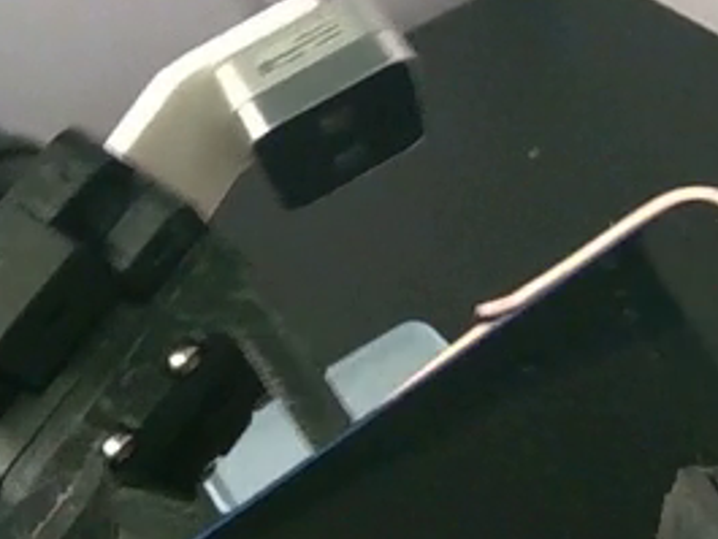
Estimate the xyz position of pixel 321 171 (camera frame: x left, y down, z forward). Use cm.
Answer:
(0.9, -2.3, 24.8)

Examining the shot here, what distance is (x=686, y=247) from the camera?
0.226 meters

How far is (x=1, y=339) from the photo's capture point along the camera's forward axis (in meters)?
0.199

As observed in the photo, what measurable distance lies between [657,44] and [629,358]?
59.5 cm

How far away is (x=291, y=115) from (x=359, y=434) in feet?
0.224

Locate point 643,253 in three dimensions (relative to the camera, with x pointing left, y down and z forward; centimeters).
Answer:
(-6.0, -0.4, 22.6)

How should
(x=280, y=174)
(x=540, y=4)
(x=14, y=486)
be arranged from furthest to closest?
(x=540, y=4), (x=280, y=174), (x=14, y=486)

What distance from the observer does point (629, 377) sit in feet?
0.706

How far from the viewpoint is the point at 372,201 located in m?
0.704

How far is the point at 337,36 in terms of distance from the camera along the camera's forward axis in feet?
0.767

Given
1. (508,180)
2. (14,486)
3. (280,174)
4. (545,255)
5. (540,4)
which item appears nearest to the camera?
(14,486)

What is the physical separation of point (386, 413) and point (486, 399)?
2.0 cm

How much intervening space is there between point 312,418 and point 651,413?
0.067m

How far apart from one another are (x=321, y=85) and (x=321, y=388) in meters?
0.065

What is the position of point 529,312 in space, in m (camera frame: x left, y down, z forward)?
(-0.035, 0.009, 0.222)

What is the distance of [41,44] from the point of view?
75.6 cm

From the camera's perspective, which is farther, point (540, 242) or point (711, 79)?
point (711, 79)

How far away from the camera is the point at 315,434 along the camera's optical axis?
215mm

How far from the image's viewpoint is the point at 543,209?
0.667 meters

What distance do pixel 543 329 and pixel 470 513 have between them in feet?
0.133

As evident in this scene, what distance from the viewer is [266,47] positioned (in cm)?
23.3

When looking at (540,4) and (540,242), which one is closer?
(540,242)

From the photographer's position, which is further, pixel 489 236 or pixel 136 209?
pixel 489 236
